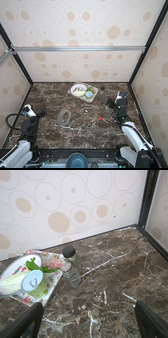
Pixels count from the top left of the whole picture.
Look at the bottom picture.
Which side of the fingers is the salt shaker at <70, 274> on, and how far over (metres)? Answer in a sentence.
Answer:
I need to move sideways to line up with the salt shaker at <70, 274>, and the move is 0.052 metres left.
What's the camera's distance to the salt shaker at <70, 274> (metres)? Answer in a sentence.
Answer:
From the viewpoint of this photo, the salt shaker at <70, 274> is 0.288 metres away.
